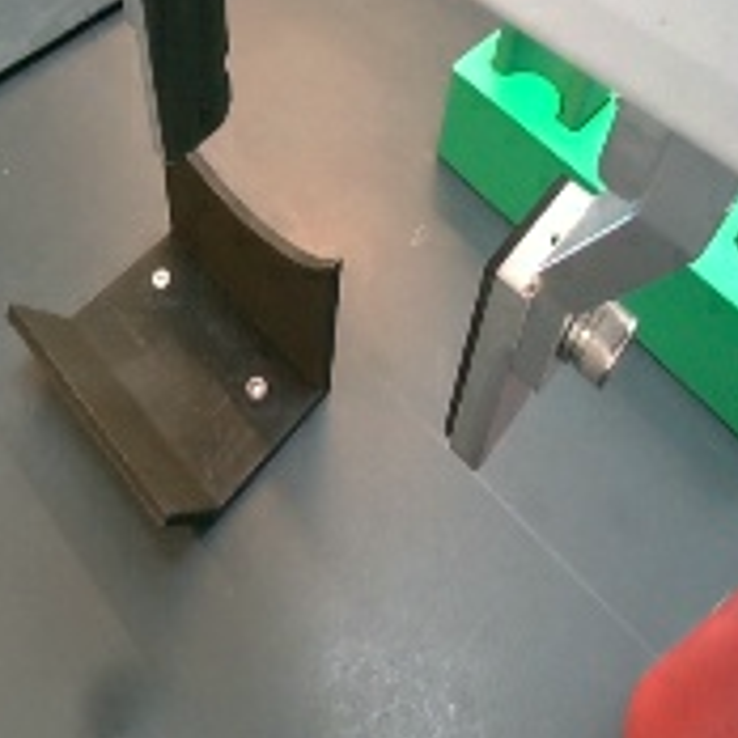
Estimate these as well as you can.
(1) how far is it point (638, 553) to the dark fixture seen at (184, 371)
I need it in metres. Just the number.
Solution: 0.228
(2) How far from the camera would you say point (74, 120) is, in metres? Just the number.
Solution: 0.412
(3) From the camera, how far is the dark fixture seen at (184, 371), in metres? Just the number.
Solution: 0.330
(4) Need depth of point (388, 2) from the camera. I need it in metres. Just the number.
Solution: 0.508
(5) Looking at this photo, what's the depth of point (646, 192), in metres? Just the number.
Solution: 0.097
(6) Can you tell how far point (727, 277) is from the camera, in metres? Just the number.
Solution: 0.341
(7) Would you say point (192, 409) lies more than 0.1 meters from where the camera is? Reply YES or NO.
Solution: YES
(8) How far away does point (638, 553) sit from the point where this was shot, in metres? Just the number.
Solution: 0.325
